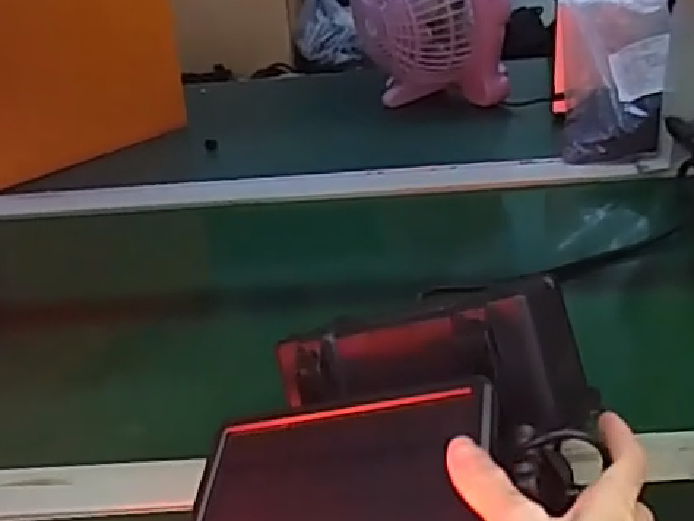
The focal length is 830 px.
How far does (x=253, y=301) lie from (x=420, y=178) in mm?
272

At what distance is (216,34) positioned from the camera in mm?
2079

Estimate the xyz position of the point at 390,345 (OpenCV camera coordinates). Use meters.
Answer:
(0.025, 0.048, 0.476)

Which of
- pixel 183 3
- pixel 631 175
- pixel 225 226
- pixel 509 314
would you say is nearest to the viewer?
pixel 509 314

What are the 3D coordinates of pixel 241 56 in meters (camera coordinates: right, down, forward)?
(-0.270, -0.526, 2.115)

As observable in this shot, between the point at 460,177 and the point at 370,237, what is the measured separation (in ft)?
0.62

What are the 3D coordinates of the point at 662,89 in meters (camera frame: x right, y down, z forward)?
(0.353, -0.191, 0.930)

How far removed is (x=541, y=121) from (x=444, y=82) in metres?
0.14

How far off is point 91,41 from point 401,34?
0.39 meters

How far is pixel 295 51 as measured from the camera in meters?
2.11

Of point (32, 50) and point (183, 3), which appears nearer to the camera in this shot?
point (32, 50)

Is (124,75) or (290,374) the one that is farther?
(124,75)

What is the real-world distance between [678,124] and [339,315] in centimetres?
49.0

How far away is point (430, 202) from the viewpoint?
112.4cm

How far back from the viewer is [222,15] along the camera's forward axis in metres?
2.07

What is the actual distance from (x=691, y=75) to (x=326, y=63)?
1.29 meters

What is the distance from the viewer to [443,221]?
1132mm

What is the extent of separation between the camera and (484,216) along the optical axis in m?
1.13

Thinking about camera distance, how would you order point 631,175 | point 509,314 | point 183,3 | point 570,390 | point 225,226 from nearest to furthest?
point 509,314, point 570,390, point 631,175, point 225,226, point 183,3

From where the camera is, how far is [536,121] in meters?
1.13

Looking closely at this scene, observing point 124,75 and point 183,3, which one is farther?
point 183,3

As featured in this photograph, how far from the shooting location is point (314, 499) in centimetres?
44.7

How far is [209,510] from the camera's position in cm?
43.2
